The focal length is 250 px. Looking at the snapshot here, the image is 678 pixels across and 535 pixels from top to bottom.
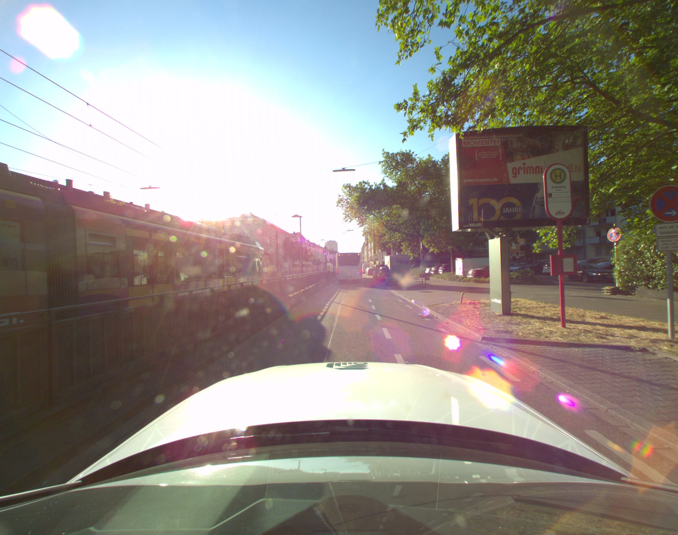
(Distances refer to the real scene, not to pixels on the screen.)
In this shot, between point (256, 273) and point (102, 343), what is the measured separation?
12.7m

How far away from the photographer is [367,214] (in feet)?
112

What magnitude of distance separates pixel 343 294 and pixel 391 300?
3.72 metres

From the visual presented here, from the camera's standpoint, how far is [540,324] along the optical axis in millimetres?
5780

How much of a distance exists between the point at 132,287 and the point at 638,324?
452 inches

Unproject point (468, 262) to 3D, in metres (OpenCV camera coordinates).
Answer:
(11.39, -0.31, 23.23)

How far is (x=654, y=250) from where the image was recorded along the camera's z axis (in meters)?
8.78

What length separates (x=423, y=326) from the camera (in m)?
6.52

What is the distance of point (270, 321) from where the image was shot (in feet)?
23.6

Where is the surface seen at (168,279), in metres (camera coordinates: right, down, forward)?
(-5.27, 0.40, 7.64)

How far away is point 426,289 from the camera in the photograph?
54.1 feet

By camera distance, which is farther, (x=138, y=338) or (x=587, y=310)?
(x=587, y=310)

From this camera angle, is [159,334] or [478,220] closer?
[159,334]

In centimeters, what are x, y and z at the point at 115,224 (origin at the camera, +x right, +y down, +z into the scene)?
(-542, -99, 603)

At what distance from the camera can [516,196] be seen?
24.4ft

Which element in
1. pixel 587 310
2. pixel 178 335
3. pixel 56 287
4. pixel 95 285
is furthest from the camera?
pixel 587 310

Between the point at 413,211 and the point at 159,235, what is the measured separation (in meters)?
32.5

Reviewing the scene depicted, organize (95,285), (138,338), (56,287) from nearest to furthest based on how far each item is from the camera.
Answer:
(138,338)
(56,287)
(95,285)

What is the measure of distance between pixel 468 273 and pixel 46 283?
77.6ft

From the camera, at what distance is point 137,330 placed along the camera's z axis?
3440 millimetres

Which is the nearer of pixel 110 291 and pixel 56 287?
pixel 56 287

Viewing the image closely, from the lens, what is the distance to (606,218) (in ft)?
122

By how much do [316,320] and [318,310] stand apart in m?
1.90
